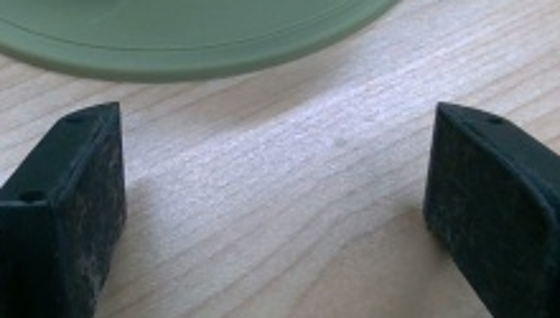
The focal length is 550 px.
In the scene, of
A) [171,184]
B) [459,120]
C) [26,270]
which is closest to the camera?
[26,270]

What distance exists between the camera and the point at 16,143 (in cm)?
11.0

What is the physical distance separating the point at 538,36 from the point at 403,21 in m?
0.031

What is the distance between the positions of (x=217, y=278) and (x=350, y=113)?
1.77 inches

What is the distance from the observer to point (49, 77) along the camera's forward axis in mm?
118

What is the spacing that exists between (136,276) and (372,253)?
0.145 ft

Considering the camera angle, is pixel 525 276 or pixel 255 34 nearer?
pixel 525 276

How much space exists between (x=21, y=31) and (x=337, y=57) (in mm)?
72

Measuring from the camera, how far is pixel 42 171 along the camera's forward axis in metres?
0.068

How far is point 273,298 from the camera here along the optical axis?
0.102m

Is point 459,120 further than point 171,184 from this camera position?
No

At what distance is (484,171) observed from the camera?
0.080 meters

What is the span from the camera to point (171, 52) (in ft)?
0.393

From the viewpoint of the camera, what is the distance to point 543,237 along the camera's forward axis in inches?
2.73

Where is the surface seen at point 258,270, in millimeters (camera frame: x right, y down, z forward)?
(-4, 21, 104)

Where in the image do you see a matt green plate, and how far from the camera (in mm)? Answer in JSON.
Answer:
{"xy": [64, 1], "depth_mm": 123}

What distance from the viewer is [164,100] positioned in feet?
0.387

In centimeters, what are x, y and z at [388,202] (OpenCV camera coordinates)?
(2.1, 0.8, 11.2)
